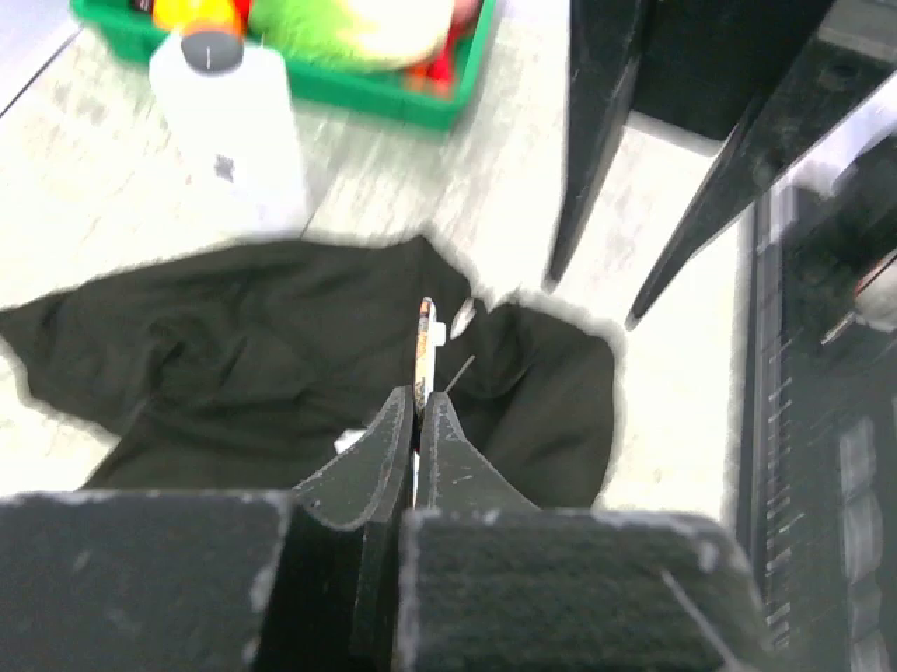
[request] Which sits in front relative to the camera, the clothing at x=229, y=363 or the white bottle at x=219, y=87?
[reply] white bottle
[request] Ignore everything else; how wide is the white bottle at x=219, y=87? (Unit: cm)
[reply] 8.3
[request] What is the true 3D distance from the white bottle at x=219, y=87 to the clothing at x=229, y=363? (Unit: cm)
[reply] 19.3
